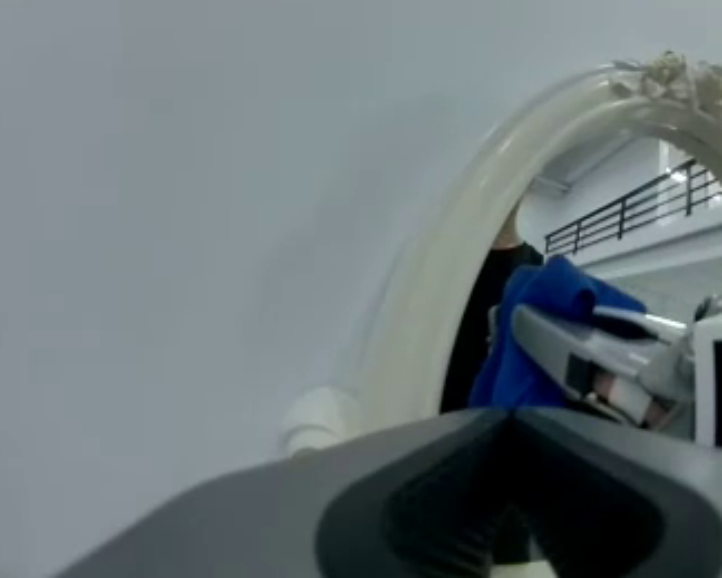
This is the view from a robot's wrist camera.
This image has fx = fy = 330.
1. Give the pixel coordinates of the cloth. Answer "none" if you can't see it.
x=506, y=373
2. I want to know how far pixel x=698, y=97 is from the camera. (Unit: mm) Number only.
180
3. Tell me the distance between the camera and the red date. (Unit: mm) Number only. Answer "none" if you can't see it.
none
